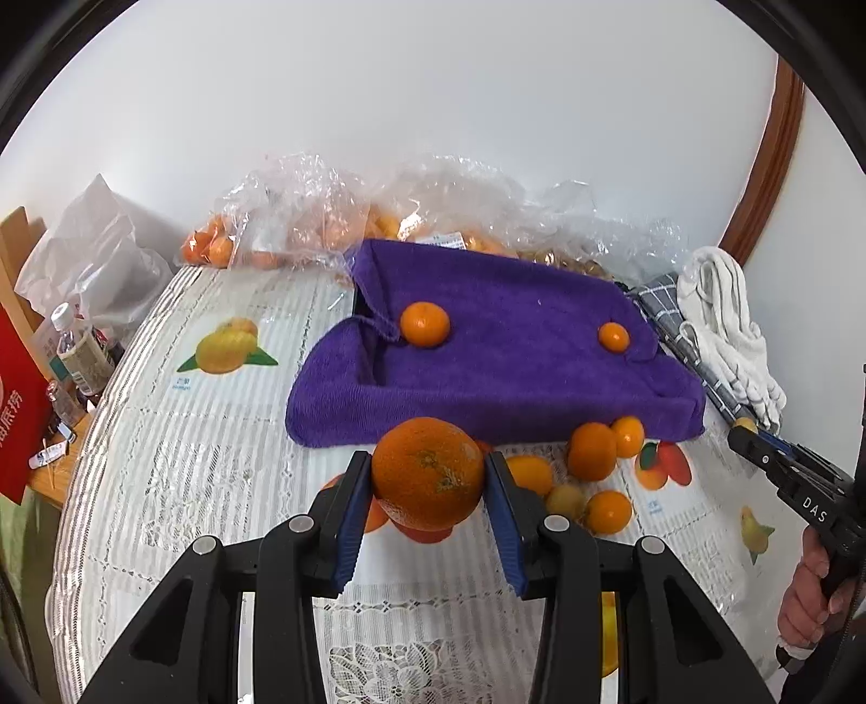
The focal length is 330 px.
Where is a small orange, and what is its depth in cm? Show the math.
Location: (425, 324)
Opposite edges: (400, 324), (450, 324)
Size in the image = 450 − 400 = 50 px
True size ≈ 4.0 cm
Distance from the camera = focal length × true size ÷ size in the image = 330 × 4.0 ÷ 50 = 26.4 cm
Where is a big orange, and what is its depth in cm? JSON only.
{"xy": [428, 468], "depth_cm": 10.3}
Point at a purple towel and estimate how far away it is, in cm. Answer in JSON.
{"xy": [521, 367], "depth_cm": 28.3}
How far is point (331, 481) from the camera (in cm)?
18.8
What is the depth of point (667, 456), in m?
0.25
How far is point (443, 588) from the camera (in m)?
0.16
